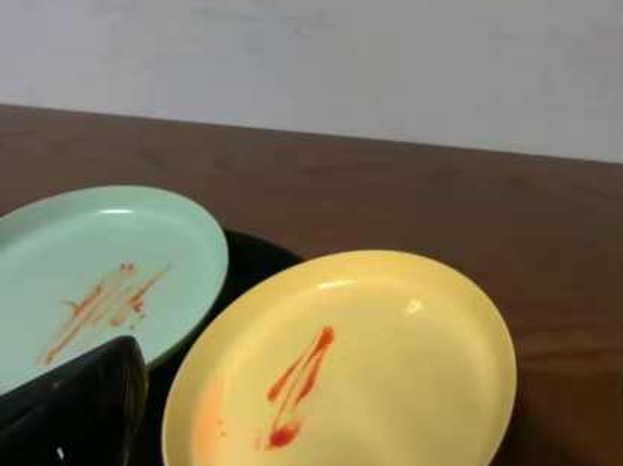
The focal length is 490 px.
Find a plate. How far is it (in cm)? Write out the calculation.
Location: (346, 377)
Endpoints: (184, 363), (514, 363)
Size in the image = 514 - 184 = 330 px
Actual size: about 18.0 cm
Depth = focal length * actual size / size in the image = 490 * 18.0 / 330 = 26.7 cm
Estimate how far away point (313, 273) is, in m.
0.318
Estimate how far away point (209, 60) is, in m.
0.598
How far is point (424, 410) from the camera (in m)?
0.245
